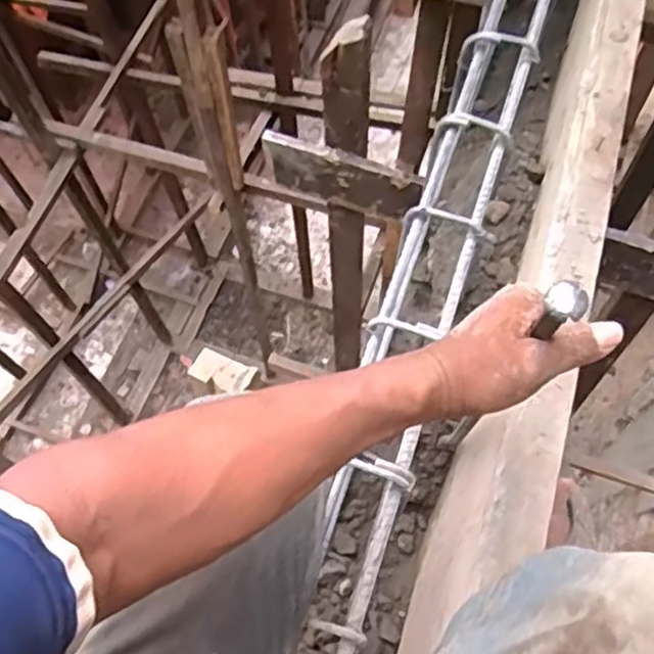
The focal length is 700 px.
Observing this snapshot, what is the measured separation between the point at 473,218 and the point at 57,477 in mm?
534

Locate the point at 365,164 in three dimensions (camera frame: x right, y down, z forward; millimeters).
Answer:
(68, -290, 1236)

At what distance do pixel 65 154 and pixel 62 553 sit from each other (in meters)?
2.622

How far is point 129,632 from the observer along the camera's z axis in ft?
1.497

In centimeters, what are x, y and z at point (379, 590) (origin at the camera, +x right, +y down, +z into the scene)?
(6.5, 32.5, 86.0)

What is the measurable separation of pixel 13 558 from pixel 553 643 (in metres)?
0.345

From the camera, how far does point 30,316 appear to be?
2706 mm

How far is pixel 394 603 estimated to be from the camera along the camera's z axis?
84.7cm

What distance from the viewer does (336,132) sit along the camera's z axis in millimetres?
1175

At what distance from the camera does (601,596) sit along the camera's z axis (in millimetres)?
472

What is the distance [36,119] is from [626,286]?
2108mm

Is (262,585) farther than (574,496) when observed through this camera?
No

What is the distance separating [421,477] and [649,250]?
56.8 cm

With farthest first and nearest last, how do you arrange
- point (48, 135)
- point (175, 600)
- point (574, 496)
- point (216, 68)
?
point (48, 135) → point (216, 68) → point (574, 496) → point (175, 600)

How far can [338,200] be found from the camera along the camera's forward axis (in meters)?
1.347

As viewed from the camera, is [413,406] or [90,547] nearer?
[90,547]

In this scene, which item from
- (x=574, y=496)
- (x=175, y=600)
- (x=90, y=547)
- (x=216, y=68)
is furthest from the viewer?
(x=216, y=68)

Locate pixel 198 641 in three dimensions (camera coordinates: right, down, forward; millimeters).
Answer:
(-86, 210, 464)

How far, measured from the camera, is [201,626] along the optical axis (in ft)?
1.539

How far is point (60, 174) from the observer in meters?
2.620

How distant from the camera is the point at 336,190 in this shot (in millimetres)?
1317

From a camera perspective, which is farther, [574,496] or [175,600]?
[574,496]

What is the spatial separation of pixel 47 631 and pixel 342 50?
36.63 inches
